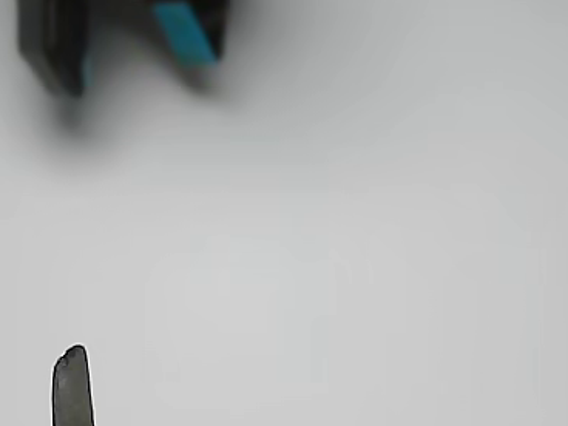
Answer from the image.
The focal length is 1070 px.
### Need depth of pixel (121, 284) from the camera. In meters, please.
Depth: 0.38 meters.

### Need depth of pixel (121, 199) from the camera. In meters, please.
Depth: 0.41 meters.

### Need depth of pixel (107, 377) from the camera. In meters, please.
Depth: 0.36 meters.

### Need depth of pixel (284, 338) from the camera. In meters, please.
Depth: 0.37 meters.

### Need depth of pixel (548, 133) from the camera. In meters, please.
Depth: 0.44 meters.

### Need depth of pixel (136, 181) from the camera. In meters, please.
Depth: 0.42 meters.

